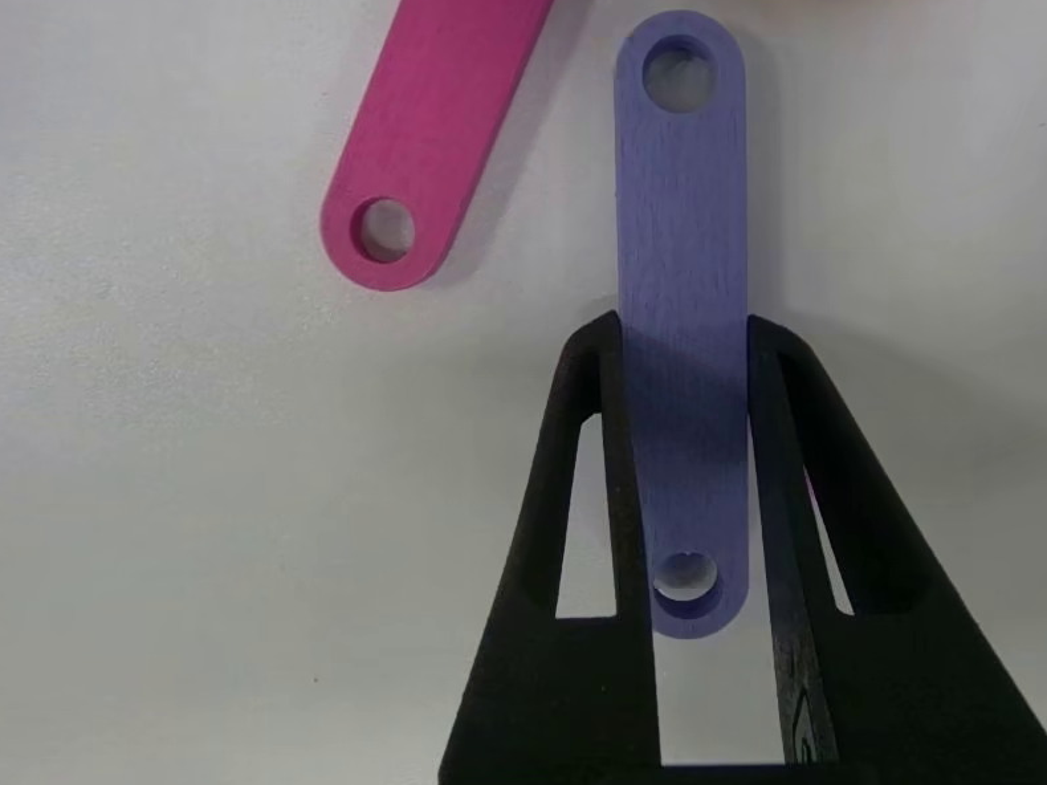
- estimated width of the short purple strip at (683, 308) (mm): 16
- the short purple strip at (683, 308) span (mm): 86
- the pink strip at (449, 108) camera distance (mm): 116
